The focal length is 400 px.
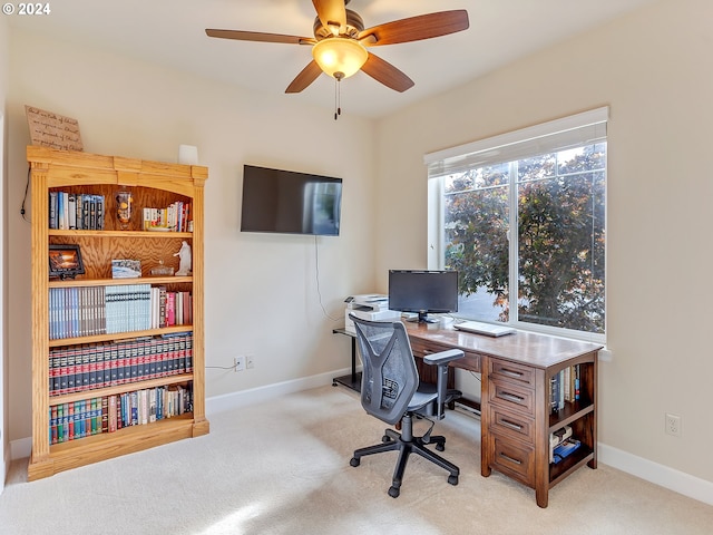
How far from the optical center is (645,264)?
2.24 m

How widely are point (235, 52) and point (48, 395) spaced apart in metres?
2.45

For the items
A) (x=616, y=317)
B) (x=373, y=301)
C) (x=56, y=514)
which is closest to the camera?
(x=56, y=514)

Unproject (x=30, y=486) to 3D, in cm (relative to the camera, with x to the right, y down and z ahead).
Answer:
(-178, 120, 216)

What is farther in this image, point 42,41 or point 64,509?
point 42,41

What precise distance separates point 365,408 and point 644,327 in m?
1.66

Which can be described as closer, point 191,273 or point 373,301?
point 191,273

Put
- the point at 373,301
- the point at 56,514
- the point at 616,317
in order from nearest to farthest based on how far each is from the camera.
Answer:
the point at 56,514 → the point at 616,317 → the point at 373,301

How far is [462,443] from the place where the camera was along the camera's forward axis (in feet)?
8.79

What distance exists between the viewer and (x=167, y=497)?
2.08 m

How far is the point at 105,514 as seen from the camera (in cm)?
195

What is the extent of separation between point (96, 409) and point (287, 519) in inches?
61.1

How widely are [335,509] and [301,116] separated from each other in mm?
3073

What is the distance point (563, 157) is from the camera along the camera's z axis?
271cm

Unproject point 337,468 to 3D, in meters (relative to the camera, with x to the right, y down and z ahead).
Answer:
(-0.12, 1.20, 2.36)

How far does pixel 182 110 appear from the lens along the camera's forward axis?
3.01 meters

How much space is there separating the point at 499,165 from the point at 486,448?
2.05 meters

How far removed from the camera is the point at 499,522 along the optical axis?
6.21ft

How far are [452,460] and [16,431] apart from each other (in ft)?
8.95

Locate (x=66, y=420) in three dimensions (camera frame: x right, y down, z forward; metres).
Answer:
(-1.82, 0.96, 2.48)

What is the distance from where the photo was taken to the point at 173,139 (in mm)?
2977

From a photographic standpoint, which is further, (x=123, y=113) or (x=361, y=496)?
(x=123, y=113)

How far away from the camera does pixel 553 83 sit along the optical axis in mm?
2625
